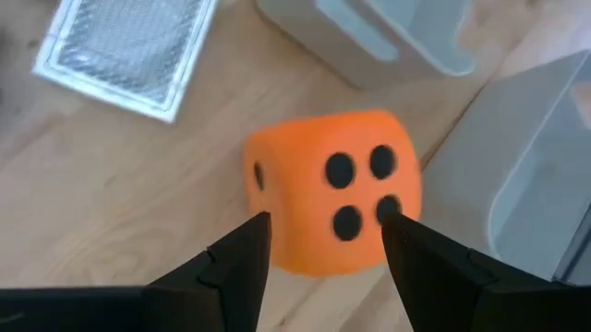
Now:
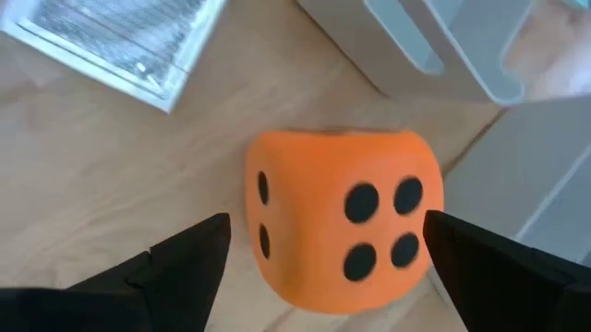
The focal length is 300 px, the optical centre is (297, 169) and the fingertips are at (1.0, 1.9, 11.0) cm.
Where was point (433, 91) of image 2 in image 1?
[396, 76]
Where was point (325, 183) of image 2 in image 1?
[306, 157]
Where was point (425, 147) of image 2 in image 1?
[392, 119]
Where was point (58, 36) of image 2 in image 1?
[79, 72]
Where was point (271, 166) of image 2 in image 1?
[263, 156]
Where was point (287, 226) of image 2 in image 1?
[280, 203]
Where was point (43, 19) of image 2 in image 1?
[67, 60]
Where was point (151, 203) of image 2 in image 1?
[166, 205]
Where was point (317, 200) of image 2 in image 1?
[301, 172]
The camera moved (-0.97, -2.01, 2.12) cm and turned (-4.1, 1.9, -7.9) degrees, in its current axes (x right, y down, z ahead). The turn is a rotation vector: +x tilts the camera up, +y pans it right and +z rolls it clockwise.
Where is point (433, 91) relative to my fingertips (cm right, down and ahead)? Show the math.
In image 1: (396, 76)
Lens distortion: small
Without the rotation = (396, 76) rotated by (4.1, -1.9, 7.9) degrees = (401, 67)
Parallax in x = 401 − 433 = -32 px
Pixels from centre = 401 − 297 = 104 px
Depth = (focal length × move right − pixels from centre × move ahead) / parallax = (300 × (-0.97) − 104 × 2.12) / (-32) = (-291 − 220.48) / (-32) = -511.48 / (-32) = 16.0 cm
Right of the camera = (x − centre x) × depth / focal length = (433 − 297) × 16.0 / 300 = 7.3 cm
Down from the camera = (y − centre y) × depth / focal length = (91 − 169) × 16.0 / 300 = -4.2 cm
Offset = (right, down, depth) − fingertips = (7.3, -4.2, 16.0) − (1.0, 1.9, 11.0) = (6.3, -6.1, 5.0) cm
Would the fingertips close on that exact spot? no
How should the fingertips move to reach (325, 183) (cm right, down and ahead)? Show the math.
In image 1: (306, 157)
Lens distortion: small
Without the rotation = (306, 157) rotated by (4.1, -1.9, 7.9) degrees = (299, 136)
Parallax in y = 136 − 183 = -47 px
Pixels from centre = 136 − 169 = -33 px
Depth = (focal length × move down − pixels from centre × move ahead) / parallax = (300 × (-2.01) − (-33) × 2.12) / (-47) = (-603 − (-69.96)) / (-47) = -533.04 / (-47) = 11.3 cm
Right of the camera = (x − centre x) × depth / focal length = (325 − 297) × 11.3 / 300 = 1.1 cm
Down from the camera = (y − centre y) × depth / focal length = (183 − 169) × 11.3 / 300 = 0.5 cm
Offset = (right, down, depth) − fingertips = (1.1, 0.5, 11.3) − (1.0, 1.9, 11.0) = (0.1, -1.4, 0.3) cm
Would the fingertips close on that exact spot? maybe
